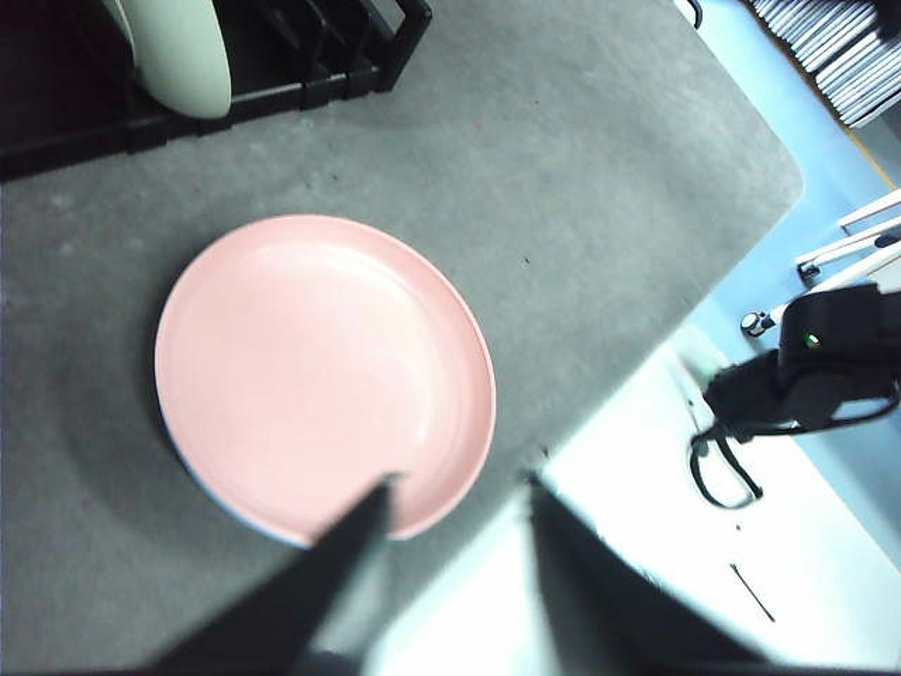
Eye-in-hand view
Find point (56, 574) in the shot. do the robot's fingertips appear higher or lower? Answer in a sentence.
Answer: In the shot, the robot's fingertips appear higher than point (56, 574).
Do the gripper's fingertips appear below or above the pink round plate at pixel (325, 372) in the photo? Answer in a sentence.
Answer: The gripper's fingertips appear below the pink round plate at pixel (325, 372) in the photo.
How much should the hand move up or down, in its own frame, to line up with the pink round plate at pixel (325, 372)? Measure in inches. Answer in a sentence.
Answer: Move the gripper 3.3 inches down.
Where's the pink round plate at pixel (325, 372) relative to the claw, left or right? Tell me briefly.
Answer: Hmm, left.
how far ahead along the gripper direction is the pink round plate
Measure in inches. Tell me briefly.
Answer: 10.0 inches ahead.
